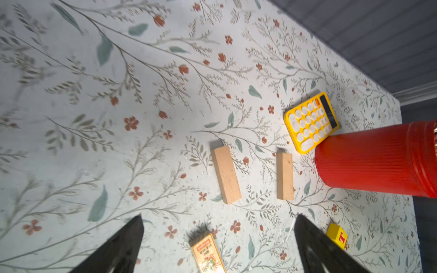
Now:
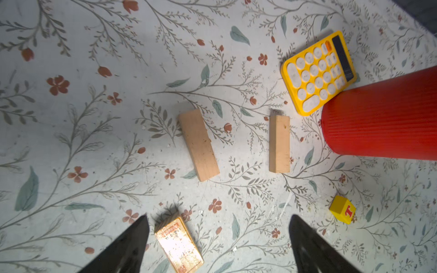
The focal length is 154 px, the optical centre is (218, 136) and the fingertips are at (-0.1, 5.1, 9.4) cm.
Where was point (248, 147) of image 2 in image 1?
[261, 177]
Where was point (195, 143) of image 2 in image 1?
[225, 172]
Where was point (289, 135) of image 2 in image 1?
[292, 169]
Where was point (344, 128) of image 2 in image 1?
[332, 165]
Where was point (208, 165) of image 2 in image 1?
[233, 191]
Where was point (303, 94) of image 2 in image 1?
[301, 137]
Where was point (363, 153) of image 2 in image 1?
[348, 187]
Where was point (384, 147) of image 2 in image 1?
[363, 182]
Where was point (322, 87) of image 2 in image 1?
[314, 132]
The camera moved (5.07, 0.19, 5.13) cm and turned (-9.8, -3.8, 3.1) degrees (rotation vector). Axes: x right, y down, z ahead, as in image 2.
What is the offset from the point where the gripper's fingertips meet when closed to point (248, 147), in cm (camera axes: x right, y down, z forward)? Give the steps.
Match in image 1: (261, 177)
Lens distortion: small
With the camera's turn undone = (261, 177) rotated by (9.8, 3.8, -3.1) degrees = (272, 148)
Parallax in x = 272 - 248 = 24 px
Pixels from centre = 272 - 218 = 54 px
Depth = (focal length * move right - pixels from centre * move ahead) / parallax = (154 * 5.07 - 54 * 5.13) / 24 = (780.78 - 277.02) / 24 = 503.76 / 24 = 21.0 cm
Right of the camera = (x - centre x) * depth / focal length = (248 - 218) * 21.0 / 154 = 4.1 cm
Down from the camera = (y - centre y) * depth / focal length = (147 - 136) * 21.0 / 154 = 1.5 cm
Offset = (right, down, depth) - fingertips = (4.1, 1.5, 21.0) - (-0.1, 5.1, 9.4) = (4.2, -3.6, 11.6) cm
Between the fingers? no
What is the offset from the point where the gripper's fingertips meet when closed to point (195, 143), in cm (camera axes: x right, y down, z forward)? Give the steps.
Match in image 1: (225, 172)
Lens distortion: small
With the camera's turn undone = (225, 172) rotated by (9.8, 3.8, -3.1) degrees = (236, 144)
Parallax in x = 236 - 195 = 41 px
Pixels from centre = 236 - 218 = 18 px
Depth = (focal length * move right - pixels from centre * move ahead) / parallax = (154 * 5.07 - 18 * 5.13) / 41 = (780.78 - 92.34) / 41 = 688.44 / 41 = 16.8 cm
Right of the camera = (x - centre x) * depth / focal length = (195 - 218) * 16.8 / 154 = -2.5 cm
Down from the camera = (y - centre y) * depth / focal length = (143 - 136) * 16.8 / 154 = 0.8 cm
Offset = (right, down, depth) - fingertips = (-2.5, 0.8, 16.8) - (-0.1, 5.1, 9.4) = (-2.4, -4.3, 7.4) cm
Between the fingers? no
